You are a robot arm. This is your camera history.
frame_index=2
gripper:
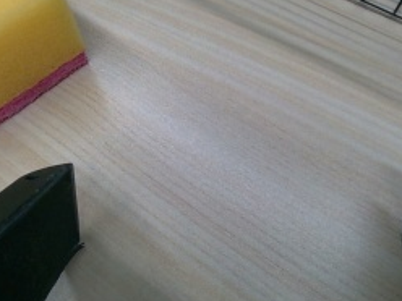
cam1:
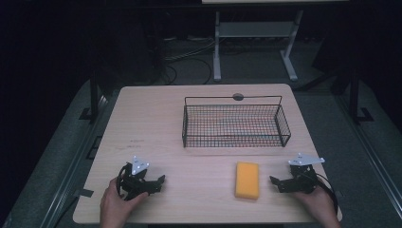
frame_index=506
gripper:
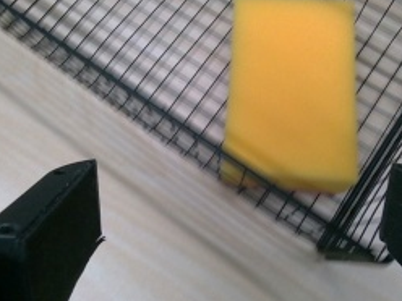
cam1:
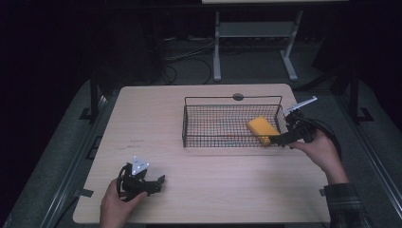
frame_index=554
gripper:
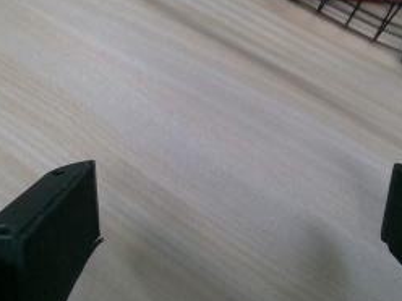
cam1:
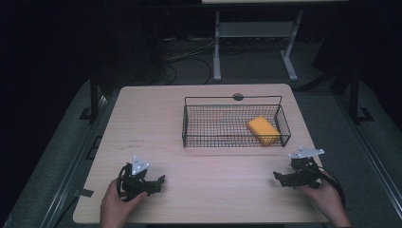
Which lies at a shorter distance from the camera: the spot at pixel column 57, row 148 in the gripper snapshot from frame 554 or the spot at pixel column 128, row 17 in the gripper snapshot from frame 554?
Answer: In the depth comparison of the spot at pixel column 57, row 148 in the gripper snapshot from frame 554 and the spot at pixel column 128, row 17 in the gripper snapshot from frame 554, the closer one is the spot at pixel column 57, row 148 in the gripper snapshot from frame 554.
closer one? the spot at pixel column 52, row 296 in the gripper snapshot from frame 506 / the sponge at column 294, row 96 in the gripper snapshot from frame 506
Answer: Comparing the spot at pixel column 52, row 296 in the gripper snapshot from frame 506 and the sponge at column 294, row 96 in the gripper snapshot from frame 506, the smaller distance from the camera belongs to the spot at pixel column 52, row 296 in the gripper snapshot from frame 506.
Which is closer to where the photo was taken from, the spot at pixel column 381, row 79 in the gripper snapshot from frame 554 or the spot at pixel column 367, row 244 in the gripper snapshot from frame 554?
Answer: When the spot at pixel column 381, row 79 in the gripper snapshot from frame 554 and the spot at pixel column 367, row 244 in the gripper snapshot from frame 554 are compared by distance to the camera, the closer is the spot at pixel column 367, row 244 in the gripper snapshot from frame 554.
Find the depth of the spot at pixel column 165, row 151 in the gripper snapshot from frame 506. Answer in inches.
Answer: Along the camera's viewing axis, the spot at pixel column 165, row 151 in the gripper snapshot from frame 506 is 8.5 inches out.
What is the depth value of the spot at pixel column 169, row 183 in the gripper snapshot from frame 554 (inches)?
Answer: The spot at pixel column 169, row 183 in the gripper snapshot from frame 554 lies at roughly 4.8 inches from the camera.
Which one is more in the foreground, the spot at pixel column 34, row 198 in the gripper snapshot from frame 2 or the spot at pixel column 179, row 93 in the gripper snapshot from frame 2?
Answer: Between the spot at pixel column 34, row 198 in the gripper snapshot from frame 2 and the spot at pixel column 179, row 93 in the gripper snapshot from frame 2, the lens is nearest to the spot at pixel column 34, row 198 in the gripper snapshot from frame 2.
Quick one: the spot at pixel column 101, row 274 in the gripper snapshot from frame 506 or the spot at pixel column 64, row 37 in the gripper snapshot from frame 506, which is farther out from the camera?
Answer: Of the spot at pixel column 64, row 37 in the gripper snapshot from frame 506 and the spot at pixel column 101, row 274 in the gripper snapshot from frame 506, the camera is farther from the spot at pixel column 64, row 37 in the gripper snapshot from frame 506.
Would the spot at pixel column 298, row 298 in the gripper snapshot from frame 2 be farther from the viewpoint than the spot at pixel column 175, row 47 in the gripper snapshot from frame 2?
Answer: nope
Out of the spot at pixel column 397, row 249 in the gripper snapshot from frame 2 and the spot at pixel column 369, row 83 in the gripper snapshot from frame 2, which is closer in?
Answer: For the spot at pixel column 397, row 249 in the gripper snapshot from frame 2 versus the spot at pixel column 369, row 83 in the gripper snapshot from frame 2, closer to the camera is the spot at pixel column 397, row 249 in the gripper snapshot from frame 2.
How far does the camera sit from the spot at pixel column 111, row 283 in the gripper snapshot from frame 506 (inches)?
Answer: The distance from the camera to the spot at pixel column 111, row 283 in the gripper snapshot from frame 506 is 7.7 inches.
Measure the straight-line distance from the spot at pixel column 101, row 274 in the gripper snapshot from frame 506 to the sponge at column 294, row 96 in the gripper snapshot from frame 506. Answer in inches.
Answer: The vector from the spot at pixel column 101, row 274 in the gripper snapshot from frame 506 to the sponge at column 294, row 96 in the gripper snapshot from frame 506 has a length of 5.7 inches.
